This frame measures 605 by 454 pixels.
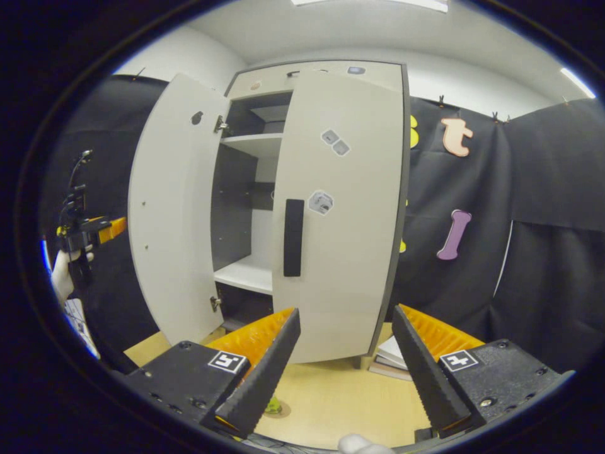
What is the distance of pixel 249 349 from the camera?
88 mm

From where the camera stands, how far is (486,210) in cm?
71.7

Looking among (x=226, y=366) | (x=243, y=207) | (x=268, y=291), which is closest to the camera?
(x=226, y=366)

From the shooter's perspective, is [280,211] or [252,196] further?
[252,196]

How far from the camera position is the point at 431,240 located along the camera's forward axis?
847mm

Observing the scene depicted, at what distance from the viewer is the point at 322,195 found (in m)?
0.373

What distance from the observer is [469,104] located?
2.184ft

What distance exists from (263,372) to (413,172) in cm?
103.1

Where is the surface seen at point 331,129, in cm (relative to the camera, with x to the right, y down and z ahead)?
(4.8, -21.8, 35.3)

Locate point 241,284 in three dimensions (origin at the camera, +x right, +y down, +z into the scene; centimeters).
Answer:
(-18.1, 18.2, 53.8)

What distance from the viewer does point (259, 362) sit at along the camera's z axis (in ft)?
0.246

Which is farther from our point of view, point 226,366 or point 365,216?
point 365,216

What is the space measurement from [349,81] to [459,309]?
1.309 m

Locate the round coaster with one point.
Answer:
(277,412)

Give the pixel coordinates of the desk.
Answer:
[340,403]

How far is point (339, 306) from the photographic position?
415 mm

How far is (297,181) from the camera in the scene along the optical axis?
0.362 meters

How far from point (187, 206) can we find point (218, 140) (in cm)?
22.5

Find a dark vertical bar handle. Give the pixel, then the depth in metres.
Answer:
(293, 238), 0.361 metres

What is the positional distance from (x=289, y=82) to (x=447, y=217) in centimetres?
93.9
